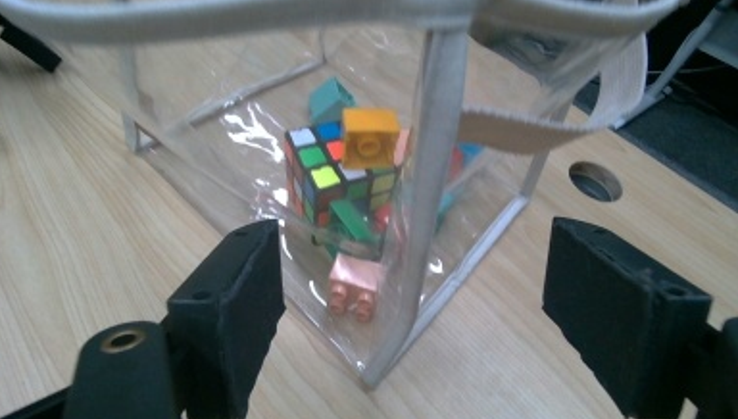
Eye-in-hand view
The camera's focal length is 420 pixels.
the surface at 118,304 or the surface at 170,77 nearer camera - The surface at 118,304
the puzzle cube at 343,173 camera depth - 25.3 cm
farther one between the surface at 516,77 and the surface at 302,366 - The surface at 516,77
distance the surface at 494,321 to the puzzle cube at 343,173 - 13.7 cm
